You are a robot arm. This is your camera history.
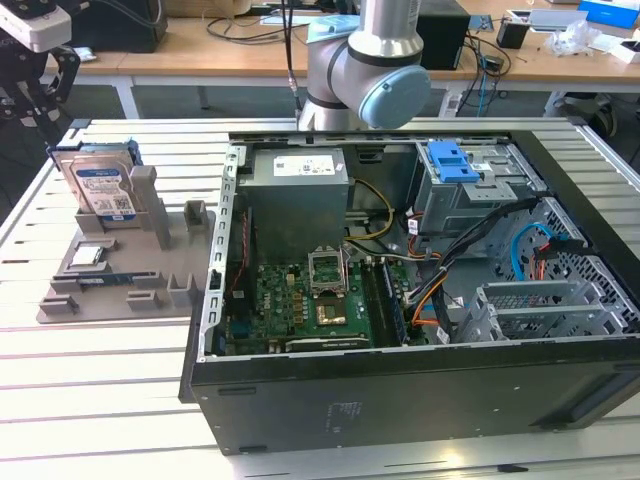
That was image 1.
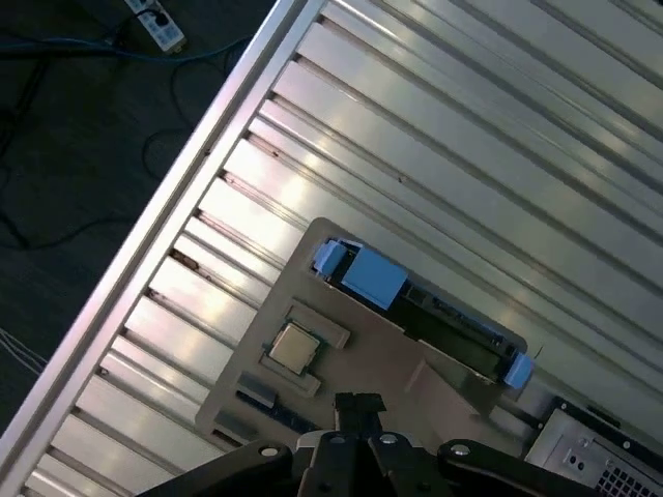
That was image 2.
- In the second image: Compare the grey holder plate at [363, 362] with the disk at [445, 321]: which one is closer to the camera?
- It looks like the disk is nearer.
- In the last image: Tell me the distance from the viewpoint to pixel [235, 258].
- It's 35.5 centimetres away.
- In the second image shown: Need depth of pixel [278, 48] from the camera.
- 35.4 centimetres.
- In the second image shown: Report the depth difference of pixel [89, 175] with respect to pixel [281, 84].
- 81.4 centimetres behind.
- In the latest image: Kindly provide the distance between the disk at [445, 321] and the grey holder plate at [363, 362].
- It comes to 16.0 centimetres.
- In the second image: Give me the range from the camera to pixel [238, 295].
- It's 35.5 centimetres away.
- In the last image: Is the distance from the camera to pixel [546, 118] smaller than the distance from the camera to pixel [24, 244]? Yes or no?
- Yes
